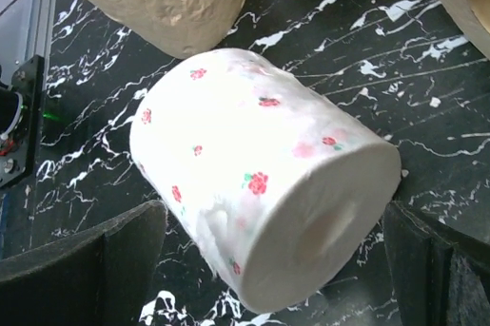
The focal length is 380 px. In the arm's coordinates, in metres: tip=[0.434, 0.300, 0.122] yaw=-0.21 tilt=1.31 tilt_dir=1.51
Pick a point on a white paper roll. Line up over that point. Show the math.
White paper roll: at (277, 182)
Going straight down, the gripper lands at: (273, 208)
Gap right in the picture ≈ 0.004 m
Gap up in the picture ≈ 0.009 m
Picture right, in the arm's axes = (cos(yaw), sin(yaw)) = (cos(-0.21), sin(-0.21)) = (0.978, -0.208)
Picture up, in the arm's axes = (-sin(yaw), cos(yaw)) = (0.208, 0.978)
Move = gap right * picture right + gap up * picture up = 0.004 * (0.978, -0.208) + 0.009 * (0.208, 0.978) = (0.006, 0.008) m
Goal = tip + move = (0.434, 0.300) + (0.006, 0.008) = (0.440, 0.308) m
Distance to move = sqrt(0.006^2 + 0.008^2) = 0.010 m
Already lined up (within 0.02 m)? 0.010 < 0.02, so yes
